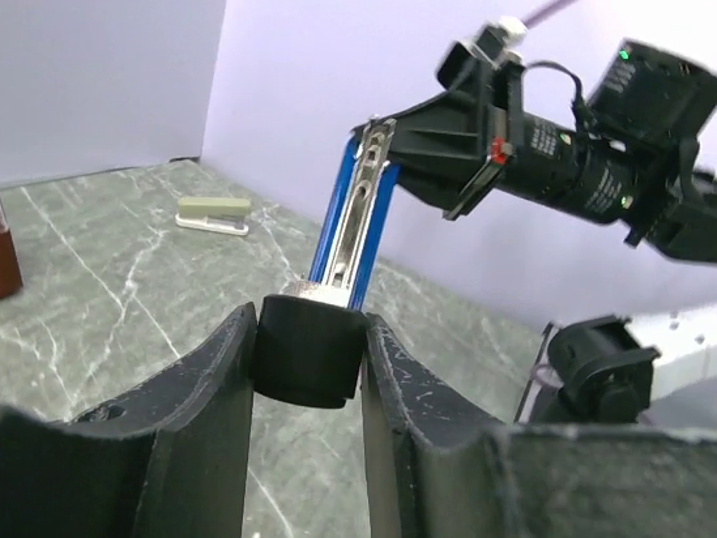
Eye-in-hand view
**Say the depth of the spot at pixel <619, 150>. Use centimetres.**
36.4 centimetres

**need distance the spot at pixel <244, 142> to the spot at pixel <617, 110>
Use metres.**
0.725 metres

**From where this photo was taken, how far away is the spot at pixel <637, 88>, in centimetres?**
33.4 centimetres

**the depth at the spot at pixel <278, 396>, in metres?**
0.086 metres

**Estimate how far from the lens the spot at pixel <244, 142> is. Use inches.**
37.2 inches

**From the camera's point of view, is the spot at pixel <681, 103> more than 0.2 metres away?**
yes

